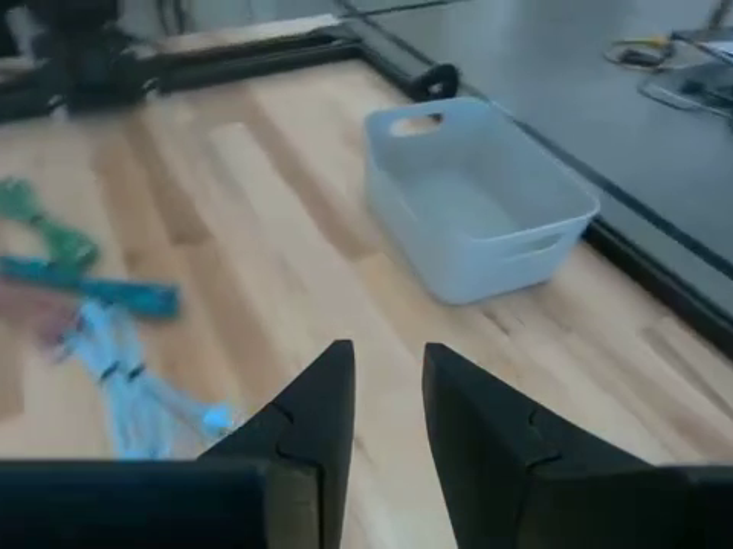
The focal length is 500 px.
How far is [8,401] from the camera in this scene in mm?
332

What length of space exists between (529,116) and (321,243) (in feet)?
8.313

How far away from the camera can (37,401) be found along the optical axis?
334 mm

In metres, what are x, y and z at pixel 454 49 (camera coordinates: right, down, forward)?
(0.573, -1.482, 3.294)

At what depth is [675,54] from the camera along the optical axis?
3350 millimetres

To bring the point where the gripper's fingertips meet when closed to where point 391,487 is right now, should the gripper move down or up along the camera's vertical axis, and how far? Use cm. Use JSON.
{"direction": "down", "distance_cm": 11.6}

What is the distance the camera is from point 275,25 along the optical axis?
0.841m

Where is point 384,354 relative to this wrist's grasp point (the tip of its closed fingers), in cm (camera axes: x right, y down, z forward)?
(0.8, 4.4, 27.8)

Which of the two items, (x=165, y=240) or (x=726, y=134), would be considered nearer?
(x=165, y=240)

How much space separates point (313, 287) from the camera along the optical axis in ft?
1.418

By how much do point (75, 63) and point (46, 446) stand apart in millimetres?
464

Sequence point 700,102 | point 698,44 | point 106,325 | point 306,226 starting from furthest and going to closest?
1. point 698,44
2. point 700,102
3. point 306,226
4. point 106,325

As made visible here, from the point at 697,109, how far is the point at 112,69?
10.664 feet

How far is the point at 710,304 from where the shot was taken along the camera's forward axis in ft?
1.417

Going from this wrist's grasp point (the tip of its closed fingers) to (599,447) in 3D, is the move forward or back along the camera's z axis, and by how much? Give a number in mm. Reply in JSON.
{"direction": "back", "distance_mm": 45}

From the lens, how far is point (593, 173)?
233.2 centimetres

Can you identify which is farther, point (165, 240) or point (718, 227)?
point (718, 227)

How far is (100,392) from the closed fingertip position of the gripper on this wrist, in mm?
311

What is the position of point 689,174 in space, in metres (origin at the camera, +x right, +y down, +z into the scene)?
(1.504, -0.467, 2.380)

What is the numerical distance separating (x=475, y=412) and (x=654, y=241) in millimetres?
2212

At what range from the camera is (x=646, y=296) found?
454mm

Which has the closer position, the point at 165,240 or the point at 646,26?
the point at 165,240

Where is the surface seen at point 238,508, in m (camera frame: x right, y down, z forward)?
(-0.009, 0.017, 0.036)

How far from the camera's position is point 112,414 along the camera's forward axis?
13.03 inches

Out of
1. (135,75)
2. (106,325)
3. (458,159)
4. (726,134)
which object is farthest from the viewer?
(726,134)

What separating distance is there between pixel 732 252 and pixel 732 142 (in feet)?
3.254

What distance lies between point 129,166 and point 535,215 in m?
0.433
